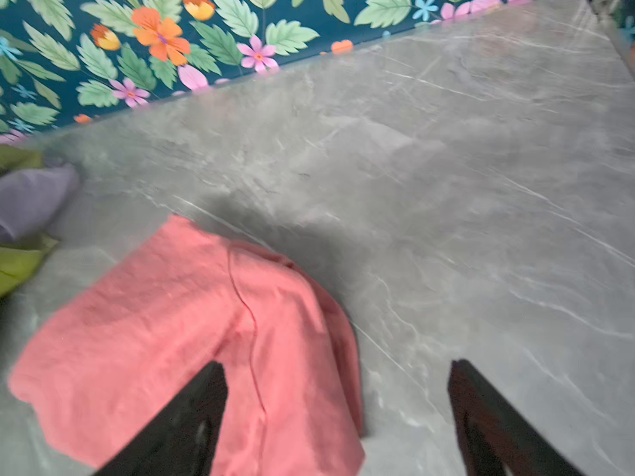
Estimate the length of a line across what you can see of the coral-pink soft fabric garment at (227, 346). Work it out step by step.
Physical size ≈ 26.1 cm
Edge pixels: (27, 346), (356, 346)
Size in pixels = 356 - 27 = 329 px
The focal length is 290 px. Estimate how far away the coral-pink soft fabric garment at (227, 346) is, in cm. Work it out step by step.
Depth = focal length * physical size / size in pixels = 290 * 26.1 / 329 = 23.0 cm
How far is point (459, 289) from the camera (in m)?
0.260
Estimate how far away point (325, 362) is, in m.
0.219
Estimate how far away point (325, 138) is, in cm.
36.5
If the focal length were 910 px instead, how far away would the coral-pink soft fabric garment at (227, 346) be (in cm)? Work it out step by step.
Depth = focal length * physical size / size in pixels = 910 * 26.1 / 329 = 72.2 cm
